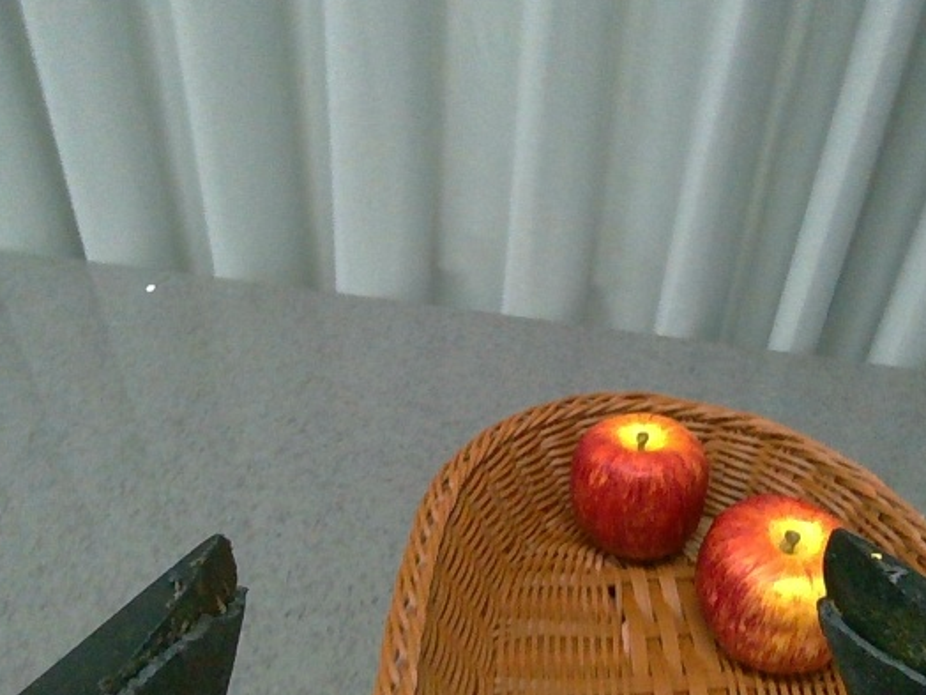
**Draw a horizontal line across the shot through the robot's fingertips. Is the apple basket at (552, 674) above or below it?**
below

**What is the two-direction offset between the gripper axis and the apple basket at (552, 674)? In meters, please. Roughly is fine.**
0.04 to the right and 0.20 down

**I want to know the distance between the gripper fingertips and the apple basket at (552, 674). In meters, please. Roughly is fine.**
0.24

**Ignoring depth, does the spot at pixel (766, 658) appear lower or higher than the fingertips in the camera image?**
lower

